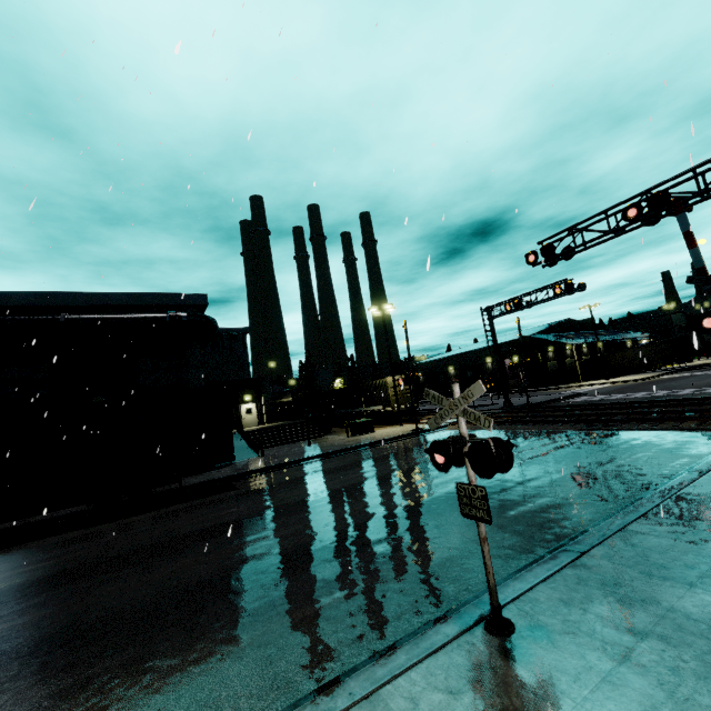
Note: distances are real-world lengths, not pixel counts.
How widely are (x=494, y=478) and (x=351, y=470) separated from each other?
257 inches

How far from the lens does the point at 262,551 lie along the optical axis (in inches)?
319

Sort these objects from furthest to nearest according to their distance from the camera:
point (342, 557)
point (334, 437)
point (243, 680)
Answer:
point (334, 437) > point (342, 557) > point (243, 680)

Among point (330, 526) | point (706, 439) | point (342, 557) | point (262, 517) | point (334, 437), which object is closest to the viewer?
point (342, 557)

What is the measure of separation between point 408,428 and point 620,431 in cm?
1368

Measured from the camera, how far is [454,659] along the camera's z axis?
3.74 meters

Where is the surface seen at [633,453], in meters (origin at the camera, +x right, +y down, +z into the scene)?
(8.87, 3.13, 11.33)

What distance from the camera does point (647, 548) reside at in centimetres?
528

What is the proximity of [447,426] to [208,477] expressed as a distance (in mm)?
15538

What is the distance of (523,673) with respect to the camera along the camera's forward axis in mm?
3428

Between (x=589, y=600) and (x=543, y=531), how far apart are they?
276 centimetres

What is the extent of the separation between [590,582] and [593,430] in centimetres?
1372

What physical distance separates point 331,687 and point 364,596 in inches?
72.9

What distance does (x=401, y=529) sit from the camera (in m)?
8.13

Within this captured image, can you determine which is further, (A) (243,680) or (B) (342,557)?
(B) (342,557)

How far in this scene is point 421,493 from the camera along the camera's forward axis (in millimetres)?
10602

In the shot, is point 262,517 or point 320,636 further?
point 262,517

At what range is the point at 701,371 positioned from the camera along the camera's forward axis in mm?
39781

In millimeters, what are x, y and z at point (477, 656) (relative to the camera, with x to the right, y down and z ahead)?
(1279, 3158, 3736)

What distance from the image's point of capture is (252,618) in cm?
553

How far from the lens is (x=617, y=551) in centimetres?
532

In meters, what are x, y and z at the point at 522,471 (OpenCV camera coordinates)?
(5.31, 3.68, 11.28)
